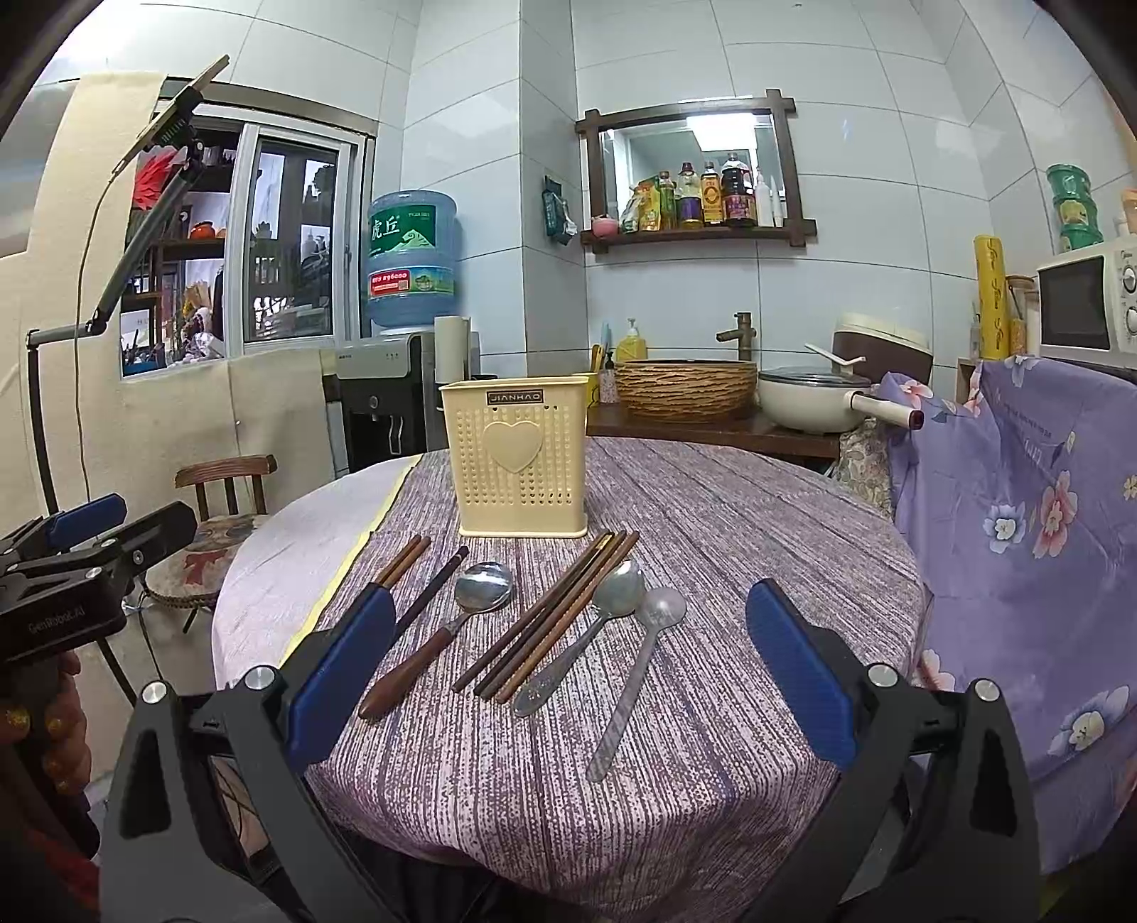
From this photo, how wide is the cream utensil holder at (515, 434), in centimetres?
13.1 centimetres
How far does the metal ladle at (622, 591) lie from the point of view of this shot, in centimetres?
30.5 centimetres
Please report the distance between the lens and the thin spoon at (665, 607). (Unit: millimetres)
286 millimetres
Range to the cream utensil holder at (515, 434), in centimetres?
40.8 centimetres
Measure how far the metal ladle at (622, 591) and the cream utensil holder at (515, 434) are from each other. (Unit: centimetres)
18.0 centimetres
